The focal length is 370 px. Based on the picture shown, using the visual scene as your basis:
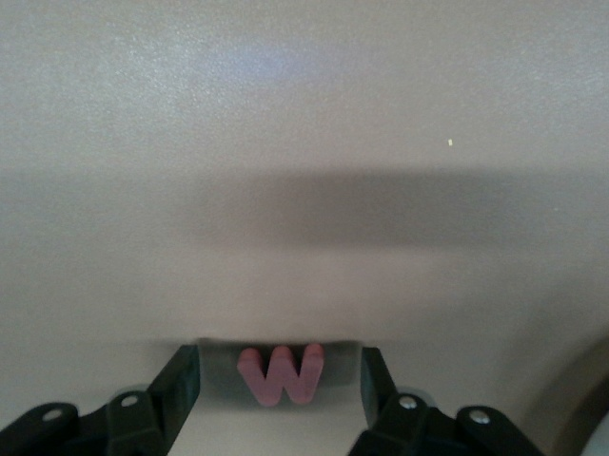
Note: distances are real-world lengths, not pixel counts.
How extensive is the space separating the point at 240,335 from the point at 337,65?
115 mm

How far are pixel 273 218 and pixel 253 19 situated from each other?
7.2 cm

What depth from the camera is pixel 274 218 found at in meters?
0.146

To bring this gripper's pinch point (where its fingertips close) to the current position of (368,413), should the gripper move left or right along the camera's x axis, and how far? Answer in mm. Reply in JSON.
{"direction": "right", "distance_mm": 33}

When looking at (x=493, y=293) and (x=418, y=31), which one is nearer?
(x=418, y=31)

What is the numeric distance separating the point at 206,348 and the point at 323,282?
0.059m

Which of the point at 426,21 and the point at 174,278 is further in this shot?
the point at 174,278

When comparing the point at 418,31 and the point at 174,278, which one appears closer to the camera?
the point at 418,31

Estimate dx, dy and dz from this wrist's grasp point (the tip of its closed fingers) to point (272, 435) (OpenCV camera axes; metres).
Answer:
(-0.005, 0.036, 0.005)

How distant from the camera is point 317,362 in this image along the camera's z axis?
15.1 cm

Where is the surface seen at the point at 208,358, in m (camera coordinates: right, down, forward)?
(-0.043, 0.056, 0.160)

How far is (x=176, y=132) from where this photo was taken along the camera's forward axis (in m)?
0.139

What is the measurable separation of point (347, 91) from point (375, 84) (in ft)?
0.034

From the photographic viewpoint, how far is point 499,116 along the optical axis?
0.136 metres

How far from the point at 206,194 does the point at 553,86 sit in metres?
0.135

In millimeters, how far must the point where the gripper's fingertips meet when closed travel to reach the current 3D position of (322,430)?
38

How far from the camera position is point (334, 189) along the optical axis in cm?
14.3

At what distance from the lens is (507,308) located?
0.502 feet

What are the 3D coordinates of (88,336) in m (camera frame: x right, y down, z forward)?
(-0.095, 0.047, 0.158)

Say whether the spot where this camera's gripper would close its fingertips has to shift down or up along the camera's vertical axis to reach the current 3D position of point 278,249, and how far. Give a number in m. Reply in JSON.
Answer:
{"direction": "up", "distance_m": 0.052}

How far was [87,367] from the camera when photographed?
0.162 metres

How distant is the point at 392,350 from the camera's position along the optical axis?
0.158 meters

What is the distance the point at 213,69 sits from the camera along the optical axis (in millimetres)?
133

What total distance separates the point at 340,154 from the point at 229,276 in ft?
0.218

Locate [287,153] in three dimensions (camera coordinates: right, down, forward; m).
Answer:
(-0.007, -0.029, 0.140)
